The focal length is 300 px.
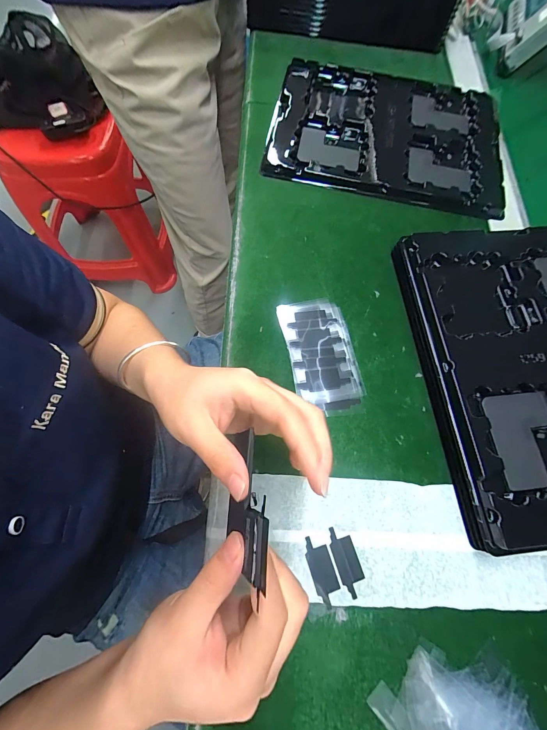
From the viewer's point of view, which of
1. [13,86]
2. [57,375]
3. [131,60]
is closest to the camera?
[57,375]

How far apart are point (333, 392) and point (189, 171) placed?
46.7cm

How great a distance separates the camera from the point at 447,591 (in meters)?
0.242

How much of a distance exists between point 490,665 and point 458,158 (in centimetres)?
51.7

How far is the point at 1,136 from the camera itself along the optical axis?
0.688 metres

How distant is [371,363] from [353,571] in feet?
0.586

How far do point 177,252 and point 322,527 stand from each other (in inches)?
25.22

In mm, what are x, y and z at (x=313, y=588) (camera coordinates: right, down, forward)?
(30, 173, 237)

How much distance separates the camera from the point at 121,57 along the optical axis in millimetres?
400

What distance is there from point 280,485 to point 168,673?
0.434 ft

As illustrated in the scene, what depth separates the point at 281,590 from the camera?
164 mm

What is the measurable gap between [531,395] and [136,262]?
109.3 centimetres

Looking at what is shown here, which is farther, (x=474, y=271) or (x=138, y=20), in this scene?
(x=138, y=20)

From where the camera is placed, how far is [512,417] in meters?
0.266

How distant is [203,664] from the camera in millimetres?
148

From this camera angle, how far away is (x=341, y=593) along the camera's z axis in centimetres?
23.7

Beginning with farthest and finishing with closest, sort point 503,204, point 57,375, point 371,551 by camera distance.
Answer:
point 503,204
point 371,551
point 57,375

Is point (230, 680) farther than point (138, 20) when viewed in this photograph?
No

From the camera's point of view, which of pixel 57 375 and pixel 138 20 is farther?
pixel 138 20

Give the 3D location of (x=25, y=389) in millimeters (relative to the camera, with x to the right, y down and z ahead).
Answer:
(-173, 17, 207)

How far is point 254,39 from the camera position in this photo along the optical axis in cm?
46.2

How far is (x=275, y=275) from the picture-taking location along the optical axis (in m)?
0.328

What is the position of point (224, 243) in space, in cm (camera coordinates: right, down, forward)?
(-10.6, -25.9, 64.2)
